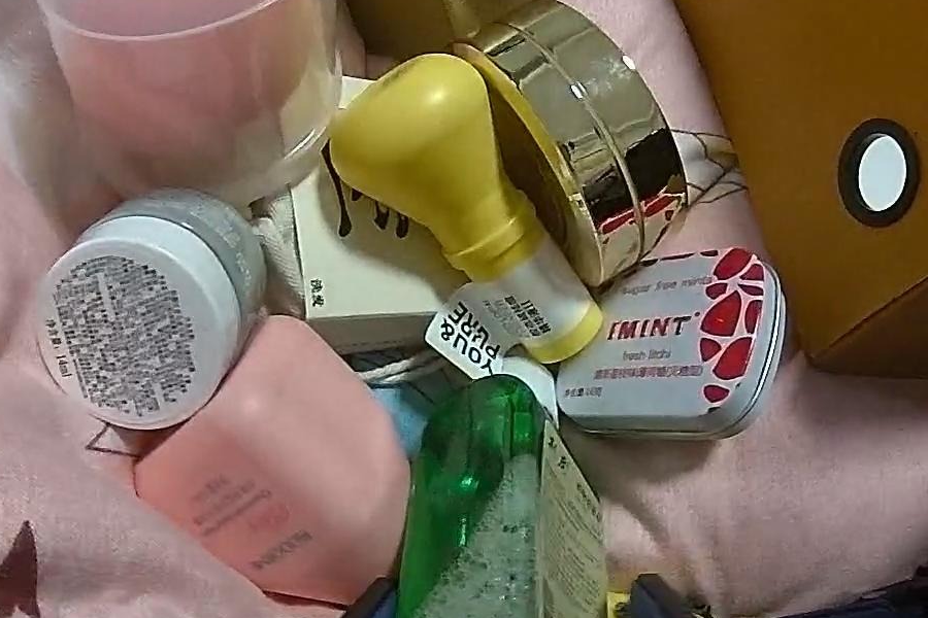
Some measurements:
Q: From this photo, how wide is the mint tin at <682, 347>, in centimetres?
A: 5.6
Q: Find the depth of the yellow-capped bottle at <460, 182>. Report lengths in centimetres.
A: 16.2
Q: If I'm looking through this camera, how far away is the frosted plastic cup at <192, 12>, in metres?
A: 0.112
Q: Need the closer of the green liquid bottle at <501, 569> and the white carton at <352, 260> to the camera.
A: green liquid bottle
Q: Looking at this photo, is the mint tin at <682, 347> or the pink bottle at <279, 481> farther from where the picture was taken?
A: mint tin
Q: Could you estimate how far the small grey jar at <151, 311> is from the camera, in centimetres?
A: 12.2
